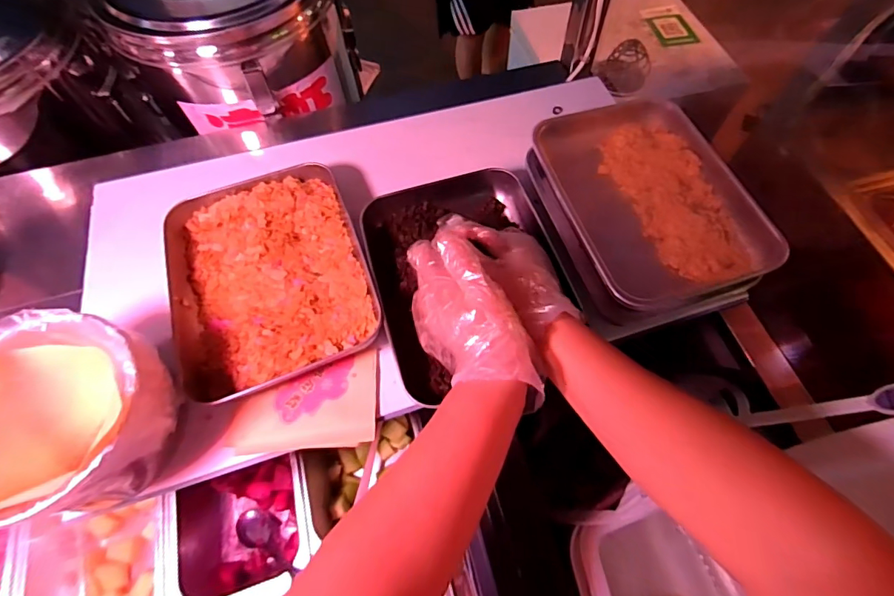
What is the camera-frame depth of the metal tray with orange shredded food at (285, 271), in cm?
52.7
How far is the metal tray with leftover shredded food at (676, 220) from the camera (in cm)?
53.3
